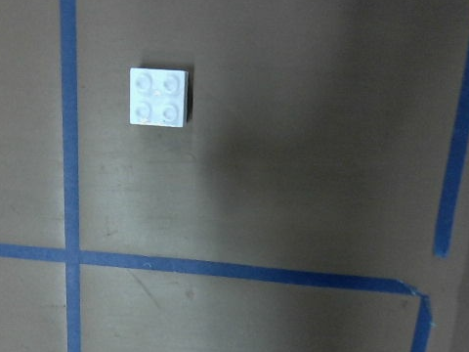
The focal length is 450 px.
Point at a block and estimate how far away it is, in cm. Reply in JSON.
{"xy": [159, 98], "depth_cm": 26.5}
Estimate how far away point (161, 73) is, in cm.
26.3
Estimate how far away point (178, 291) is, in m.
0.317
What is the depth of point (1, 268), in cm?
32.7
